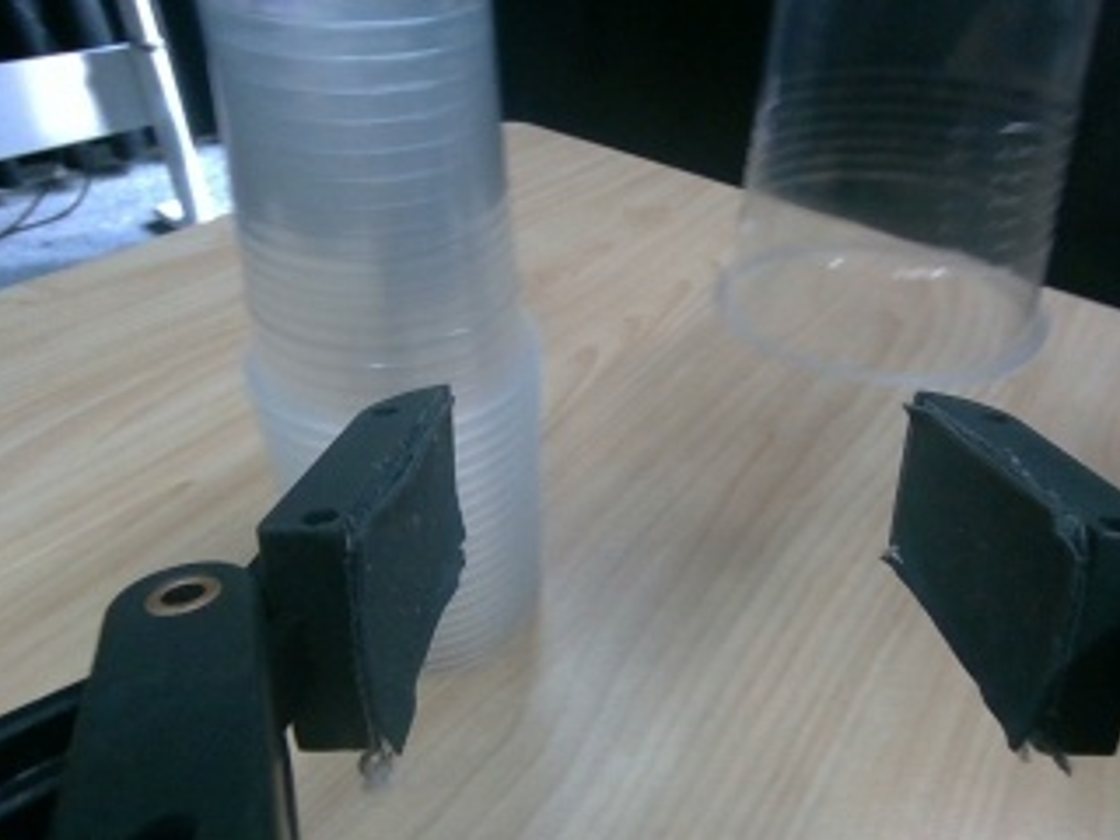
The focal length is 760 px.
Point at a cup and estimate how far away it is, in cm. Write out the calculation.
Location: (880, 285)
Opposite edges: (750, 155), (1054, 203)
Span in pixels = sqrt((1054 - 750)^2 + (203 - 155)^2) = 308 px
True span: about 5.7 cm
Depth = focal length * true span / span in pixels = 760 * 5.7 / 308 = 14.1 cm
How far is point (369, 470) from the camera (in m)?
0.080
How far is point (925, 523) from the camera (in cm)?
9.8
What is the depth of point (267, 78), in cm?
13.1
